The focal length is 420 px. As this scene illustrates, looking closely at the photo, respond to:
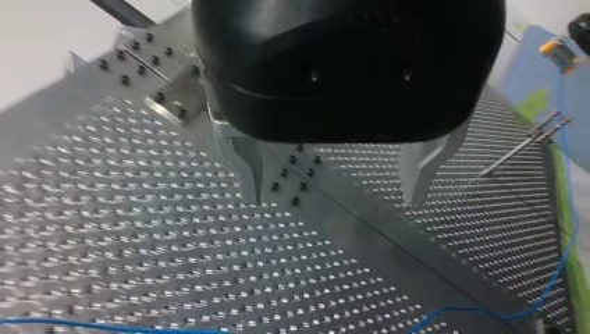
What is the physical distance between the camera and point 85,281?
340mm

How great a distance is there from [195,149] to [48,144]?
5.67 inches

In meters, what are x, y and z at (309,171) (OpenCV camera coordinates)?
(0.013, -0.011, 0.556)

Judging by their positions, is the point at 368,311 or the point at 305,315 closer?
the point at 305,315

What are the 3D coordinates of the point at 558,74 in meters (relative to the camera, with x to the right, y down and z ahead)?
(0.824, -0.337, 1.351)

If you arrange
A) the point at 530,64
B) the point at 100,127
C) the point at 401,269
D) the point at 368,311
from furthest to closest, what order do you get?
1. the point at 530,64
2. the point at 401,269
3. the point at 368,311
4. the point at 100,127

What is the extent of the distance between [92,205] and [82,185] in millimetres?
22

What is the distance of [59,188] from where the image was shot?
37.4 cm

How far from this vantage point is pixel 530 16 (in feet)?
4.797

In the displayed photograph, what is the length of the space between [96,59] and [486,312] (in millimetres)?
585

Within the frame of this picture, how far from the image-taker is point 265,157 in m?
0.528

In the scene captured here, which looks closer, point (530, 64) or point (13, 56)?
point (13, 56)

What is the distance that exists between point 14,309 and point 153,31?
38.6 cm

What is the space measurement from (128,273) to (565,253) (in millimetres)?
766

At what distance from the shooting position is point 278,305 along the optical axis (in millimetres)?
417

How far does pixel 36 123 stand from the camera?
400 millimetres

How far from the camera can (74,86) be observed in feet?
1.461

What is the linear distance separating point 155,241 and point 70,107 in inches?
6.56

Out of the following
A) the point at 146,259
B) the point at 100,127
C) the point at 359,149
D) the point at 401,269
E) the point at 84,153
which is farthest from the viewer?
the point at 359,149

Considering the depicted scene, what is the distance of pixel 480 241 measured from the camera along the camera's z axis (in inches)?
26.30

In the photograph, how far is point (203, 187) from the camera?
45.6 cm

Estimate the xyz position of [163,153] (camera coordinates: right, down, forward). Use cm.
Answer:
(-14.6, -2.8, 45.4)

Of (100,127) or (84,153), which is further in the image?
(100,127)
